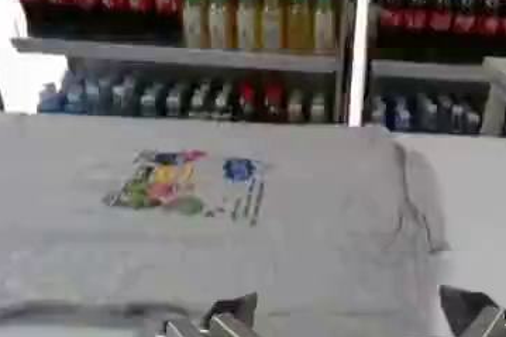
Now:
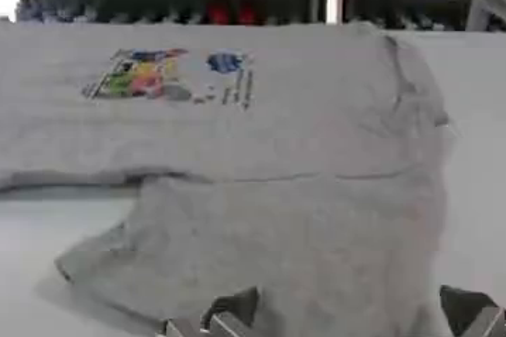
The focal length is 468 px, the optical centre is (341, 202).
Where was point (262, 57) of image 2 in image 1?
[276, 164]
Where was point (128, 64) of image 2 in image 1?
[150, 167]
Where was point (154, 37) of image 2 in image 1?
[177, 136]
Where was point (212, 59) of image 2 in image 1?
[228, 165]
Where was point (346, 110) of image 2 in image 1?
[348, 233]
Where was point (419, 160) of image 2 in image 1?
[412, 297]
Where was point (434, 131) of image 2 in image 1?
[431, 262]
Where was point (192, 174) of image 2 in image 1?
[192, 304]
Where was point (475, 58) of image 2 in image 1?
[482, 171]
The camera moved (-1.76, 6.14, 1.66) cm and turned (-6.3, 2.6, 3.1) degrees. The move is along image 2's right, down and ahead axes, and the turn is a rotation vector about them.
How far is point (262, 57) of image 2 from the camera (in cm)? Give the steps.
In image 1: (276, 164)
Lens distortion: small
Corrected for the turn = (276, 164) rotated by (6.3, -2.6, -3.1) degrees = (250, 115)
Parallax in y = 115 − 57 = 58 px
Pixels from centre = 115 − 202 = -87 px
Depth = (focal length × move down − pixels from centre × move ahead) / parallax = (468 × 6.14 − (-87) × 1.66) / 58 = (2873.52 − (-144.42)) / 58 = 3017.94 / 58 = 52.0 cm
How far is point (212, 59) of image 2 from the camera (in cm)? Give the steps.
In image 1: (228, 165)
Lens distortion: small
Corrected for the turn = (228, 165) rotated by (6.3, -2.6, -3.1) degrees = (200, 119)
Parallax in y = 119 − 59 = 60 px
Pixels from centre = 119 − 202 = -83 px
Depth = (focal length × move down − pixels from centre × move ahead) / parallax = (468 × 6.14 − (-83) × 1.66) / 60 = (2873.52 − (-137.78)) / 60 = 3011.3 / 60 = 50.2 cm
